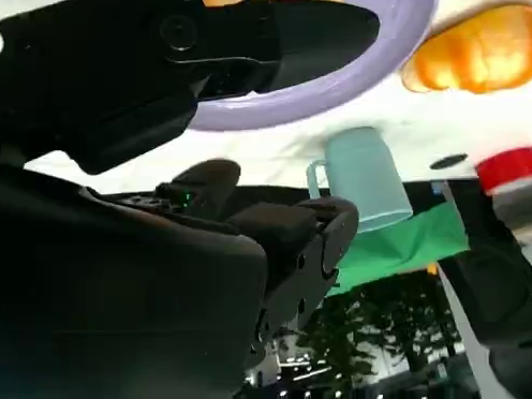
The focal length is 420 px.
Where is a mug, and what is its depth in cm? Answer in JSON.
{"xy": [359, 168], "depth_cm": 43.3}
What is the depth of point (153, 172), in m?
0.443
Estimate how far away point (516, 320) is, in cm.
111.3
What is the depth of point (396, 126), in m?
0.459
